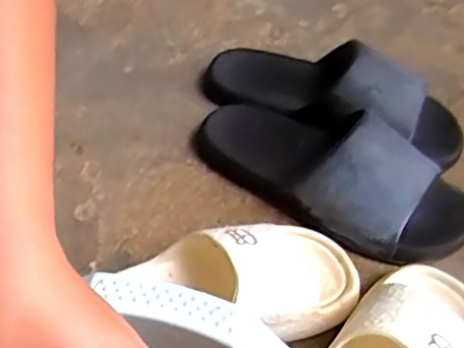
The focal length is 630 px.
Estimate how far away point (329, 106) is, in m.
0.602
